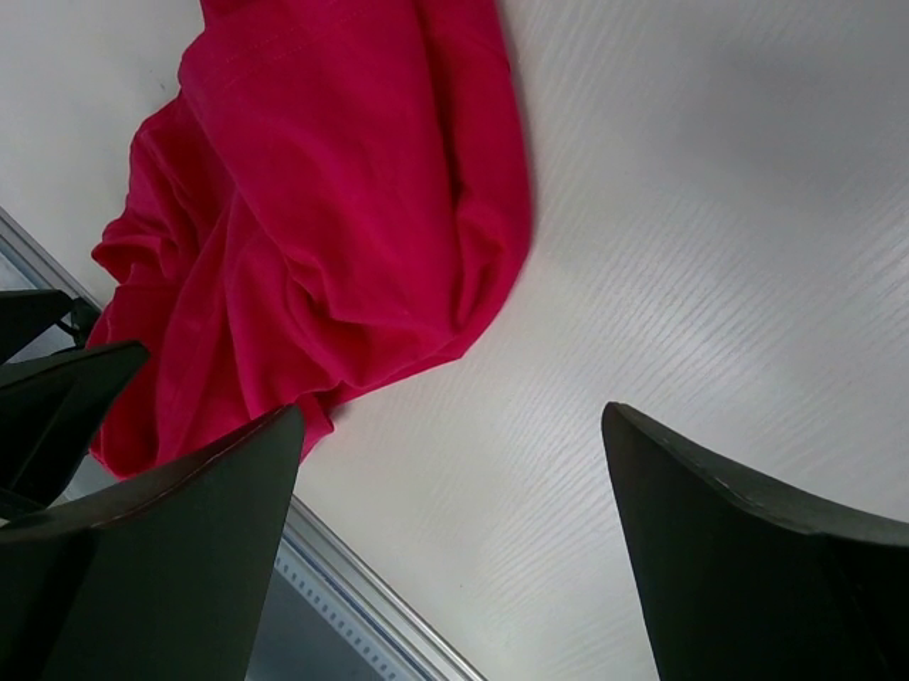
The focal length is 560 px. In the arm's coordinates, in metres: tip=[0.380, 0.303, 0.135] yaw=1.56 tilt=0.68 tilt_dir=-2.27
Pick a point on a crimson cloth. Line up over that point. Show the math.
Crimson cloth: pixel (320, 240)
Going straight down, the gripper lands at: (600, 280)
Offset right in the image: about -0.114 m
Offset up in the image: about 0.015 m
Image right, in the arm's axes = (cos(yaw), sin(yaw)) = (cos(1.56), sin(1.56)) = (0.011, 1.000)
Image up, in the arm's axes = (-sin(yaw), cos(yaw)) = (-1.000, 0.011)
Move = offset right * image right + offset up * image up = -0.114 * (0.011, 1.000) + 0.015 * (-1.000, 0.011) = (-0.016, -0.114) m
New position = tip + move = (0.380, 0.303) + (-0.016, -0.114) = (0.364, 0.189) m
Length of the move = sqrt((-0.016)^2 + (-0.114)^2) = 0.115 m
Already lined up (within 0.02 m)? 0.115 >= 0.02, so no
